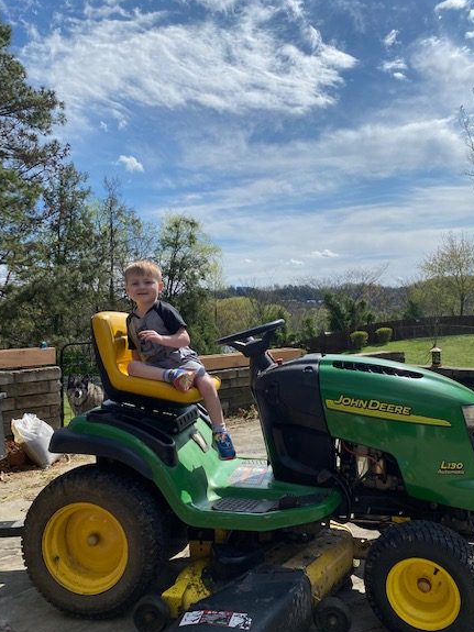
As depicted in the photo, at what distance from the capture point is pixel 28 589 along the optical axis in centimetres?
290

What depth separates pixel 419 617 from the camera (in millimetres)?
2252

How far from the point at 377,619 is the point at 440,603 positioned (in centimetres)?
32

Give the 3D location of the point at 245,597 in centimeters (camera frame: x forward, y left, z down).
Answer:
(217, -3, 111)

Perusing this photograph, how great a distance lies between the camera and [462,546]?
222 centimetres

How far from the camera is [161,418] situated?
9.17ft

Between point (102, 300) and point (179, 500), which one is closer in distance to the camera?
point (179, 500)

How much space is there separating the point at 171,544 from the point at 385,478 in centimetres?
113

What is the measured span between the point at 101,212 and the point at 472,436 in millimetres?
26230

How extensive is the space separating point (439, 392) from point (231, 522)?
3.51ft

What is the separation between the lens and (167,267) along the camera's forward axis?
93.3 feet

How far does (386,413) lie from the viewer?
2.41 m

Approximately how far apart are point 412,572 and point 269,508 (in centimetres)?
64

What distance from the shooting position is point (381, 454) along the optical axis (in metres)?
2.53

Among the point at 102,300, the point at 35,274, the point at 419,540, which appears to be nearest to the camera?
the point at 419,540

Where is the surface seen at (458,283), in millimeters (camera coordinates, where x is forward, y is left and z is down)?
(33020, -13084, -1946)

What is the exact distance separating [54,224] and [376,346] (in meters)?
14.3

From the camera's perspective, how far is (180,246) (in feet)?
94.6

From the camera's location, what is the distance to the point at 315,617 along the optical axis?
2.30 m

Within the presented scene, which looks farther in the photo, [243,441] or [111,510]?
[243,441]

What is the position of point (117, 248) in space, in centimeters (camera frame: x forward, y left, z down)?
(2573, 550, -307)

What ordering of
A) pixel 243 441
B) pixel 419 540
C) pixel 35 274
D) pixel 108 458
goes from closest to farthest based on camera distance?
pixel 419 540 → pixel 108 458 → pixel 243 441 → pixel 35 274
